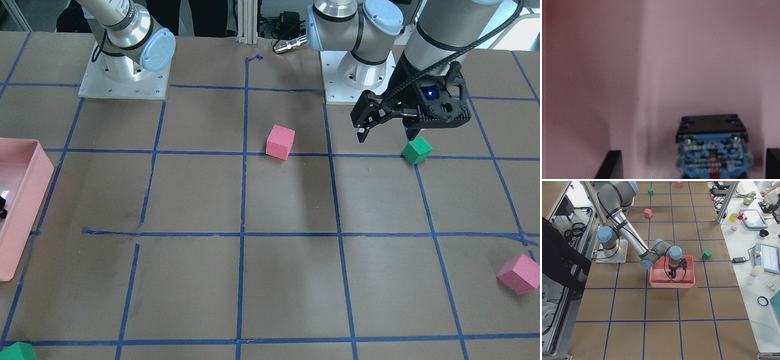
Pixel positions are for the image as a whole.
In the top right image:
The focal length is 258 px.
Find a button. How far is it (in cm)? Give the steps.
Position in the image: (712, 153)
Opposite edges: (678, 155), (751, 155)
Apparent span = 751 - 678 = 73 px
Actual span ≈ 3.5 cm
Depth = focal length × actual span / apparent span = 258 × 3.5 / 73 = 12.4 cm
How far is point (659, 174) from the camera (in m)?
0.16
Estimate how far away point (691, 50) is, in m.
0.14
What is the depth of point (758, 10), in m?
0.14
